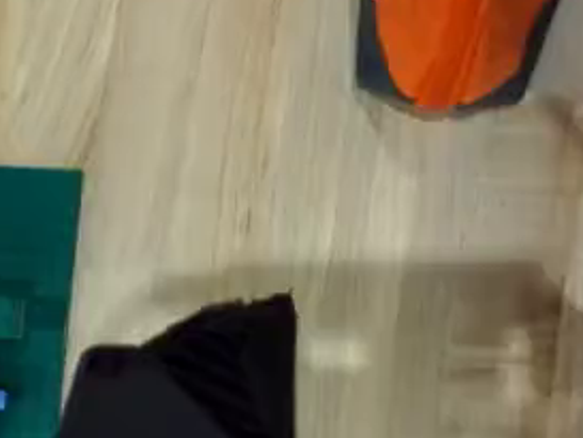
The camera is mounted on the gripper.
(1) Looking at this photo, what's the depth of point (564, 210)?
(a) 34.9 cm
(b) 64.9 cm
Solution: a
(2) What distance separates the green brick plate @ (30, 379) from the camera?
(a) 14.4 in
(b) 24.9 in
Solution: a
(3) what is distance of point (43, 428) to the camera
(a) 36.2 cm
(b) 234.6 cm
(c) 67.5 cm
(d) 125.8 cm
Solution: a
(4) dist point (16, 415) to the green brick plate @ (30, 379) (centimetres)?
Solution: 1.8 cm.
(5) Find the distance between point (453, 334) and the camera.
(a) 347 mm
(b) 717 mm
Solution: a
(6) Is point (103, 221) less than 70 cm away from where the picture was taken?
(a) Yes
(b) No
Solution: a
